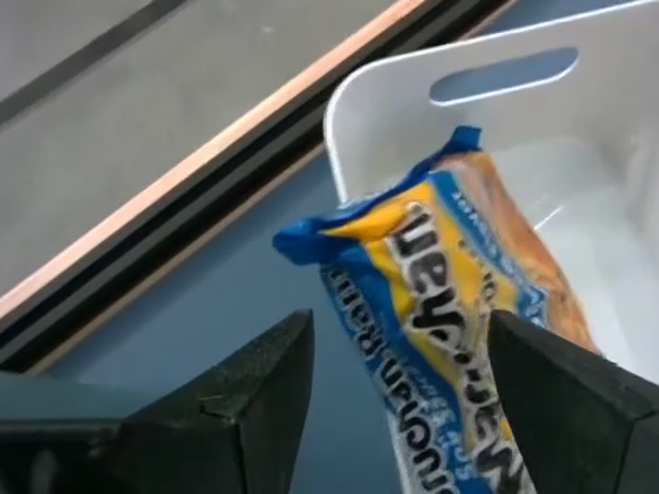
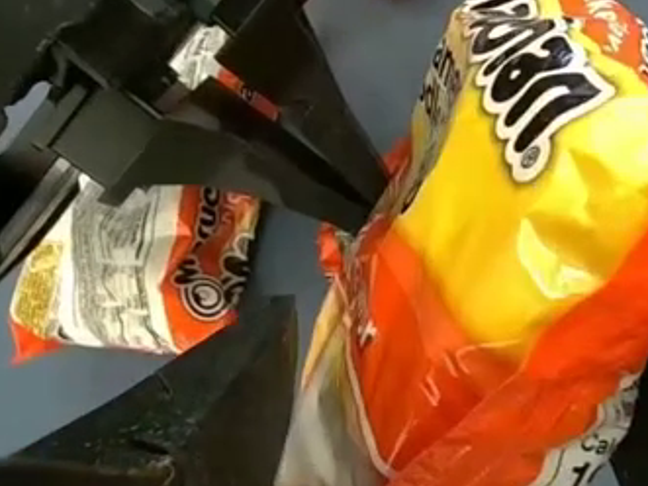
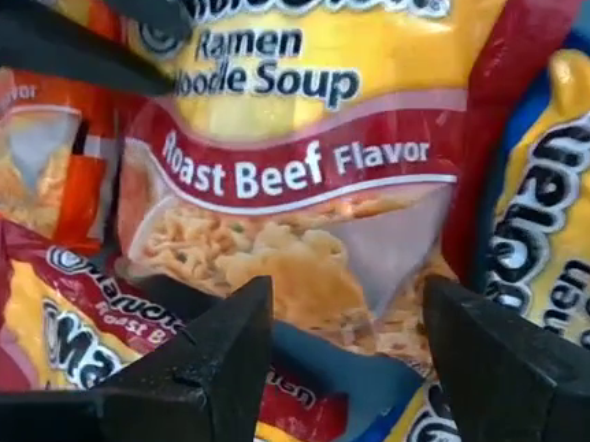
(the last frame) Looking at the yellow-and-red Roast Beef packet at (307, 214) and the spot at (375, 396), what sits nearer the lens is the yellow-and-red Roast Beef packet at (307, 214).
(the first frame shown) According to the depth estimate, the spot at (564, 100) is 17 cm from the camera.
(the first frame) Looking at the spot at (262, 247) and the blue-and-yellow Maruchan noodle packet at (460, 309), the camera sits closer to the blue-and-yellow Maruchan noodle packet at (460, 309).
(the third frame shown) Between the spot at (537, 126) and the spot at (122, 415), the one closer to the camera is the spot at (122, 415).
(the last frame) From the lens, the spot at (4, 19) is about 13 cm away.
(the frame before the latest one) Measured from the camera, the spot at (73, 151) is 14 cm away.
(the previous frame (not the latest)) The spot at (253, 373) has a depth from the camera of 8 cm.
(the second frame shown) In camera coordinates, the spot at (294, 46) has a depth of 15 cm.
